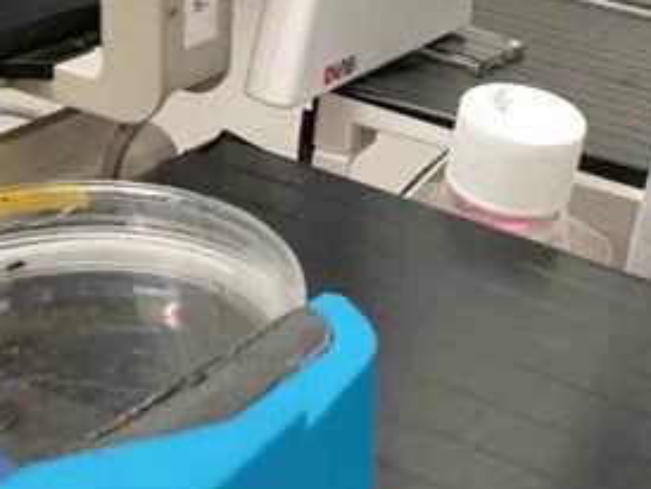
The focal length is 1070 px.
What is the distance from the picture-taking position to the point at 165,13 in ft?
1.075

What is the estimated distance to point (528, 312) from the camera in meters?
0.258

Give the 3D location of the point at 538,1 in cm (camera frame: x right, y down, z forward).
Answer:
(10.9, -12.6, 54.4)

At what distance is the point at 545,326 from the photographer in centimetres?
25.3

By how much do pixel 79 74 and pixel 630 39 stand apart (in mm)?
271

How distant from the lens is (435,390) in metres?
0.226

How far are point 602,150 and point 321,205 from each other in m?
0.118

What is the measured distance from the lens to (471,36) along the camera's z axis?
460mm

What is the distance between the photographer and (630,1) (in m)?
0.565

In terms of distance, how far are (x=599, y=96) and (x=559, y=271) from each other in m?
0.162

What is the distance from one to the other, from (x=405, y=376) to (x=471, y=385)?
14 mm

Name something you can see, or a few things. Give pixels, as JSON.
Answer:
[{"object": "clear round petri dish", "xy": [72, 224]}]

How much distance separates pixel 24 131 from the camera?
375mm

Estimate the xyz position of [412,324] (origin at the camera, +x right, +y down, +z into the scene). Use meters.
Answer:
(0.020, 0.019, 0.249)

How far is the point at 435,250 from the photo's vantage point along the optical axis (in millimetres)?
284
